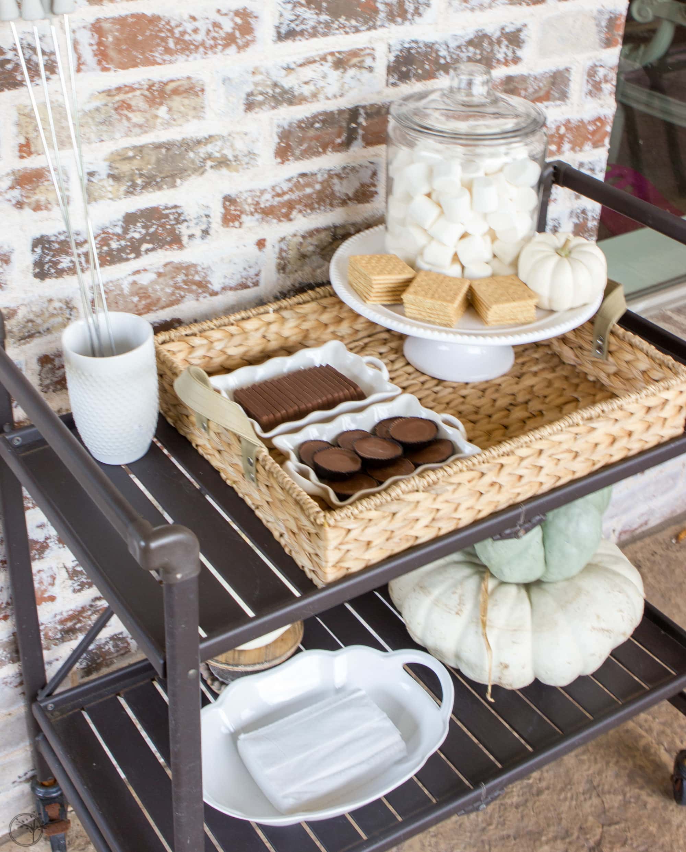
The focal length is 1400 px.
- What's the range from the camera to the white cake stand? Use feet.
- 4.5ft
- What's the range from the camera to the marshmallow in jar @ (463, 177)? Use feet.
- 4.6ft
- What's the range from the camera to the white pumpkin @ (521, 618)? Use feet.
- 5.2ft
